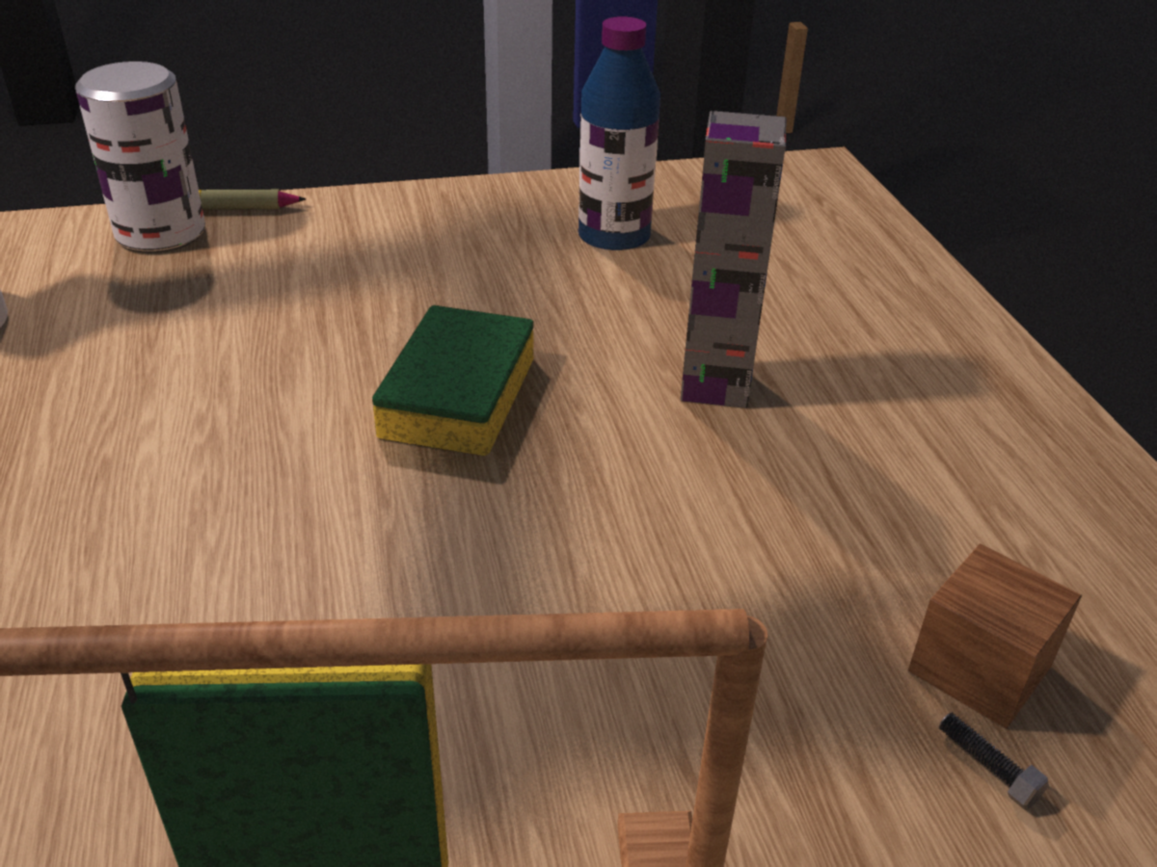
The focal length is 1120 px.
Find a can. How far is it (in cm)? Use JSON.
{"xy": [142, 155], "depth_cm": 77.8}
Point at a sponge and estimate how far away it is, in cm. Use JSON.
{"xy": [454, 380], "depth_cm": 65.7}
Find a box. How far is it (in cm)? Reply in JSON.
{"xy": [732, 255], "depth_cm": 63.0}
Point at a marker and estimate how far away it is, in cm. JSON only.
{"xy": [246, 199], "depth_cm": 87.5}
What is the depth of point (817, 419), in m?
0.686
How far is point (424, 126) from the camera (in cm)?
307.9
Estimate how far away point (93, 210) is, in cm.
87.8
